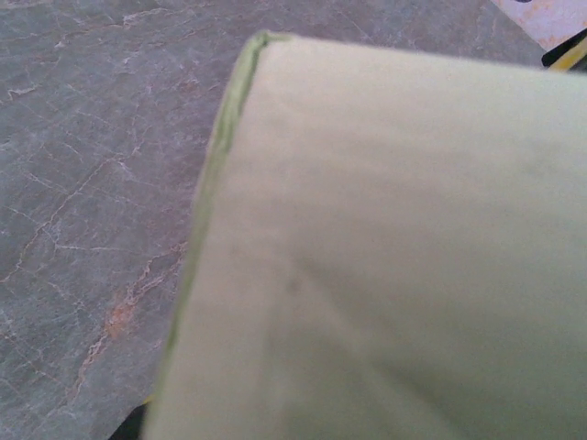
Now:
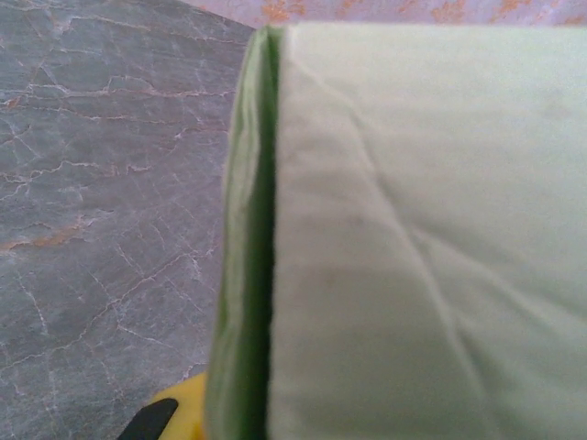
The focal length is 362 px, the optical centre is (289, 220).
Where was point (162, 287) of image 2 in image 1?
[93, 197]
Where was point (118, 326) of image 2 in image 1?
[56, 246]
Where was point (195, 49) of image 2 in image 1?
out of view
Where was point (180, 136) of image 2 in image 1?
[61, 44]
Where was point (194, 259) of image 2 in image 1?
[121, 162]
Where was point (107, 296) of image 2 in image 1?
[34, 222]
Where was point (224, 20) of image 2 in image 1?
out of view
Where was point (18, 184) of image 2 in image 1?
out of view
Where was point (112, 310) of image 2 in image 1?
[44, 233]
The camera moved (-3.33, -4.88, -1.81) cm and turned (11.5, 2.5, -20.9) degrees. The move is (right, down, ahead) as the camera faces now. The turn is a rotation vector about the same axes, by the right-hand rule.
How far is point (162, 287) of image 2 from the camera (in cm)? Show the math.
Same point in image 1: (93, 197)
Lens distortion: small
Corrected for the turn = (93, 197) rotated by (-11.5, -2.5, 20.9) degrees = (83, 196)
Shift in y = 196 − 287 = -91 px
Pixels from centre = 196 − 220 = -24 px
Depth = (focal length × move down − pixels from centre × move ahead) / shift = (362 × (-4.88) − (-24) × (-1.81)) / (-91) = (-1766.56 − 43.44) / (-91) = -1810 / (-91) = 19.9 cm
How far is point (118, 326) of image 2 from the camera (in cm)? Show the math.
Same point in image 1: (56, 246)
Lens distortion: small
Corrected for the turn = (56, 246) rotated by (-11.5, -2.5, 20.9) degrees = (24, 228)
Shift in y = 228 − 326 = -98 px
Pixels from centre = 228 − 220 = 8 px
Depth = (focal length × move down − pixels from centre × move ahead) / shift = (362 × (-4.88) − 8 × (-1.81)) / (-98) = (-1766.56 − (-14.48)) / (-98) = -1752.08 / (-98) = 17.9 cm
